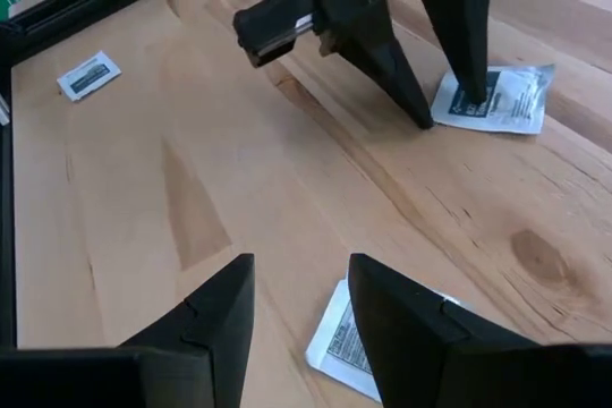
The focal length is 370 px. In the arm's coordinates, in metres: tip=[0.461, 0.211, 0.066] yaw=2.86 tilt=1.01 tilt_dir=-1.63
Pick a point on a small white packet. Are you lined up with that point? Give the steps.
Small white packet: pixel (510, 113)
Where the gripper would land if lowered straight down: (345, 329)
Error right in the picture ≈ 0.103 m
Error up in the picture ≈ 0.109 m
Picture right, in the arm's axes = (cos(yaw), sin(yaw)) = (cos(2.86), sin(2.86)) = (-0.961, 0.278)
Picture up, in the arm's axes = (-sin(yaw), cos(yaw)) = (-0.278, -0.961)
Move = error right · picture right + error up · picture up = 0.103 · (-0.961, 0.278) + 0.109 · (-0.278, -0.961) = (-0.129, -0.076) m
New position = tip + move = (0.461, 0.211) + (-0.129, -0.076) = (0.332, 0.135) m
Length of the move = √((-0.129)² + (-0.076)²) = 0.150 m
Lined up (within 0.02 m)? 0.150 ≥ 0.02, so no
